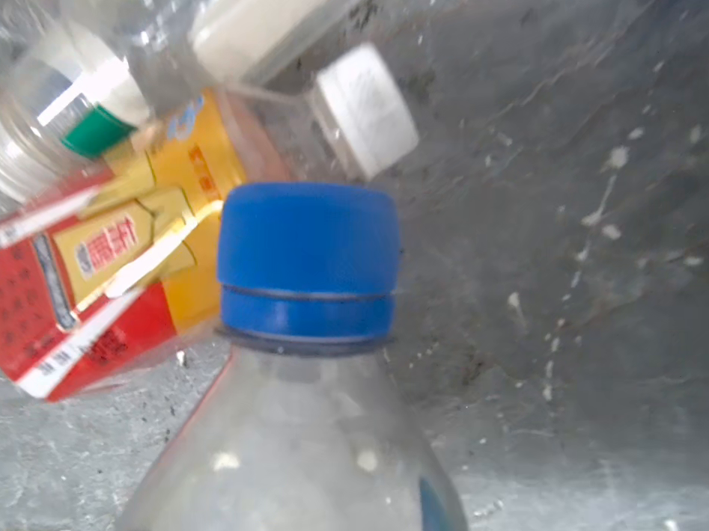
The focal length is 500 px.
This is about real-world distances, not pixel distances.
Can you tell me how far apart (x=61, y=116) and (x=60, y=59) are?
0.017 meters

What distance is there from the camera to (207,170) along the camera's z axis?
0.121m

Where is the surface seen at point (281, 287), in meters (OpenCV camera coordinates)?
(-0.011, 0.003, 0.072)

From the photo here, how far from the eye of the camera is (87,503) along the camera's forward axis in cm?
18.8

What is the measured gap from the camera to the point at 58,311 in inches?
5.01

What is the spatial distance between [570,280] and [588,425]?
0.040 metres

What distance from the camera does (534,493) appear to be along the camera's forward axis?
0.156 metres

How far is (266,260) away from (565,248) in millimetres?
113

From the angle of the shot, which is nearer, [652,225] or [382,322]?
[382,322]

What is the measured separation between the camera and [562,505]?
0.155 metres

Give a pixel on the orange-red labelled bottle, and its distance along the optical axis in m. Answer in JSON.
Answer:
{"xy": [105, 268], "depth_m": 0.125}

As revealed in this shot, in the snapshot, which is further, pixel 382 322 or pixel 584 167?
pixel 584 167

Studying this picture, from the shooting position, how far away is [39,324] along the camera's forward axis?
128 mm

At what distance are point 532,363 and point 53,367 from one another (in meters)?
0.139

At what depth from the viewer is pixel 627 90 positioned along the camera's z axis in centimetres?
15.7

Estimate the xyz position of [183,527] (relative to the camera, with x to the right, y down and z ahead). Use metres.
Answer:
(-0.023, 0.033, 0.064)

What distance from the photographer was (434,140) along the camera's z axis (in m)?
0.167

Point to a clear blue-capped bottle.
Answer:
[290,517]

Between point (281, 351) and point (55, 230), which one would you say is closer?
point (281, 351)
